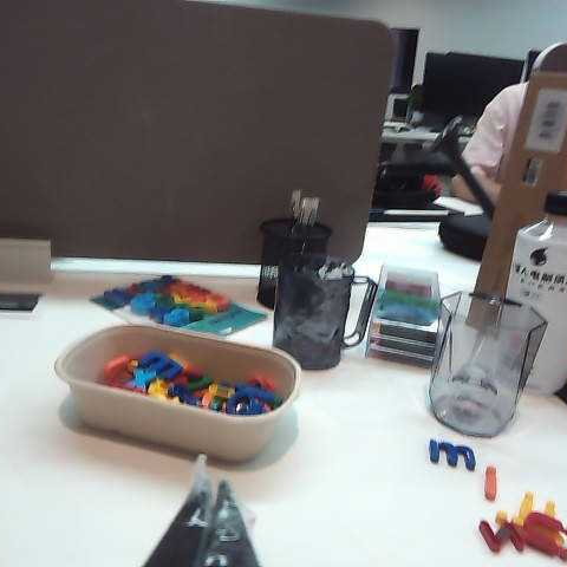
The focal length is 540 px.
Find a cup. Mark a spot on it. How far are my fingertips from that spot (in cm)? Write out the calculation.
Where the fingertips would meet: at (211, 490), depth: about 9.6 cm
Cup: at (489, 336), depth: about 42.5 cm
Ahead = object depth - fingertip depth = 42.5 - 9.6 = 32.9 cm
Right of the fingertips: about 18.8 cm
Down from the fingertips: about 0.6 cm
Total distance = sqrt(ahead^2 + right^2 + down^2) = sqrt(32.9^2 + 18.8^2 + 0.6^2) = 37.9 cm
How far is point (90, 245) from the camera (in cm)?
71.2
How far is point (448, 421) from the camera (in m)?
0.46
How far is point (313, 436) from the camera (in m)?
0.43
